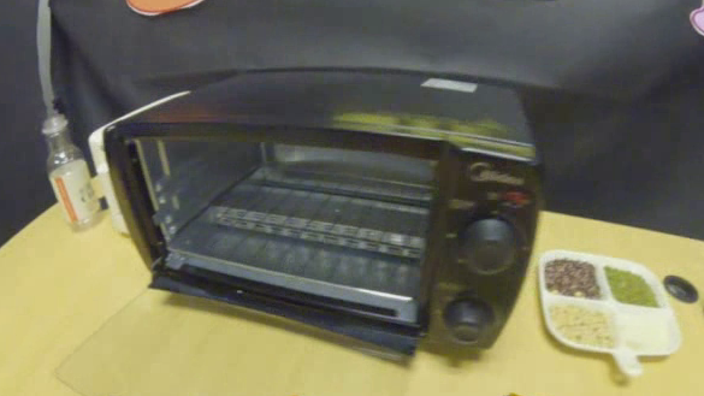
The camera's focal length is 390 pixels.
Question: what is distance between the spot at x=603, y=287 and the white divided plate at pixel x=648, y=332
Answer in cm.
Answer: I get 7.9 cm.

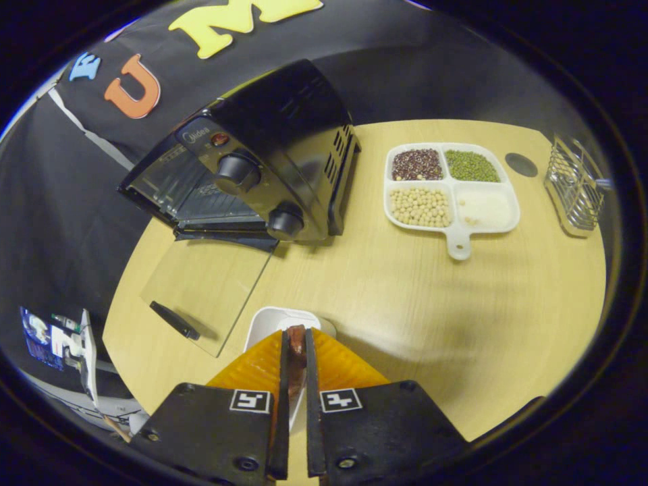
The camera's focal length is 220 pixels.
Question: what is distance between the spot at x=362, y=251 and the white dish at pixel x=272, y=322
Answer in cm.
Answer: I get 12.3 cm.

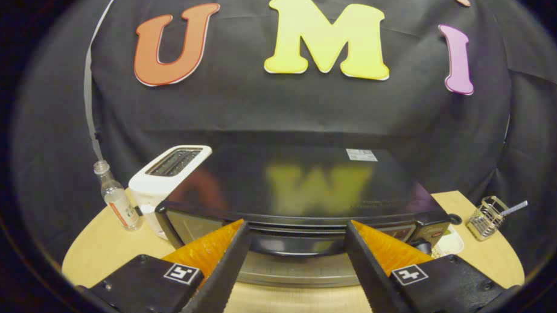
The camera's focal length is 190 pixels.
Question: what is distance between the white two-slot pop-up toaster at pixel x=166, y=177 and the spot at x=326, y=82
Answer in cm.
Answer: I get 45.0 cm.

